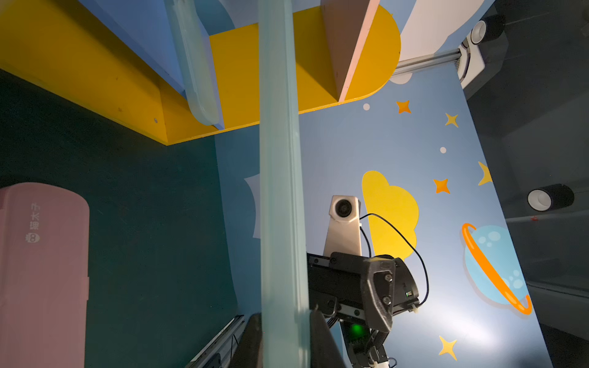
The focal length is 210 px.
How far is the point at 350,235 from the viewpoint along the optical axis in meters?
0.264

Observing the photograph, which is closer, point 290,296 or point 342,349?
point 290,296

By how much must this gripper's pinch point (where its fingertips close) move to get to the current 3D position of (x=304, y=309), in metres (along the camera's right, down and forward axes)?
(0.005, -0.014, -0.023)

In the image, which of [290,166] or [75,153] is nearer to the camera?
[290,166]

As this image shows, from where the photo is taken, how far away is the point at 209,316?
534mm

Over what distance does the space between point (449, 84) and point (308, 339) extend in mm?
1019

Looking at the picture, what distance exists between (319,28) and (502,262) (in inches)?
34.33

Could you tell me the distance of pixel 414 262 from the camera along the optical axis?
0.708 m

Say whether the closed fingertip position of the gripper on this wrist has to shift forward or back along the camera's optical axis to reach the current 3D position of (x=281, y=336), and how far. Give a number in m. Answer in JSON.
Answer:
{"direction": "back", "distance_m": 0.023}

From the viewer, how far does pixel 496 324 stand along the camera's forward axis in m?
0.662

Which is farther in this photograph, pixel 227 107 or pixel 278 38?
pixel 227 107

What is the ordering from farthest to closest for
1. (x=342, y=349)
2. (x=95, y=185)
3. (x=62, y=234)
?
1. (x=342, y=349)
2. (x=95, y=185)
3. (x=62, y=234)

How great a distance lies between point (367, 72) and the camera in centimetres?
42.8

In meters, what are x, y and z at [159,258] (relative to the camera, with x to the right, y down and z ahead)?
(-0.249, 0.104, 0.393)

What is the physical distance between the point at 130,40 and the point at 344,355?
0.655 m

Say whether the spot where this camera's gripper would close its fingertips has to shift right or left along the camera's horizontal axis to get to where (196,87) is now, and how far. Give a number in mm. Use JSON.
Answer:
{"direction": "left", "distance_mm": 138}

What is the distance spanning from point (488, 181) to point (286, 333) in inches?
37.53

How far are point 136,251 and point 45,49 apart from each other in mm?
272

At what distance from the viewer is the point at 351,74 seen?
34.7 cm

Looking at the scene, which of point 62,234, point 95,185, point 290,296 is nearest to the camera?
point 290,296

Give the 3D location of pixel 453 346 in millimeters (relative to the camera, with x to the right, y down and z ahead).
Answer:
(530, 442, 666)

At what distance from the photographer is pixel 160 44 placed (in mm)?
257

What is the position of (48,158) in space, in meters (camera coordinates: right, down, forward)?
(-0.287, -0.048, 0.243)

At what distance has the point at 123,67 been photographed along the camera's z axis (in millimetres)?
364

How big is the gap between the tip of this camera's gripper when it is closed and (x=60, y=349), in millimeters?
280

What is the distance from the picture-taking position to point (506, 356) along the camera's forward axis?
649 millimetres

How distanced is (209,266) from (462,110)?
3.270 ft
